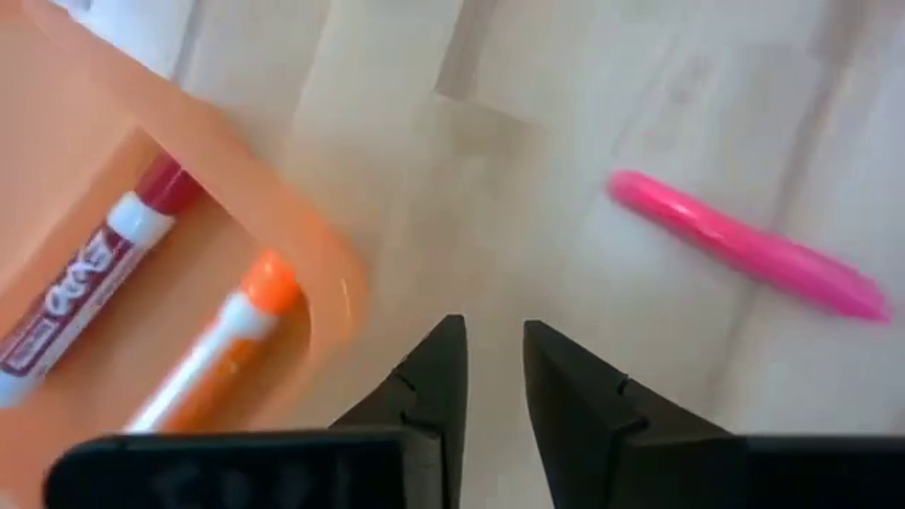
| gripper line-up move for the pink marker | right by 81 mm, up by 5 mm |
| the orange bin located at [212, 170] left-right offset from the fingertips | left by 98 mm |
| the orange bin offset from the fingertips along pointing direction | 67 mm |
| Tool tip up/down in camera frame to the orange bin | up |
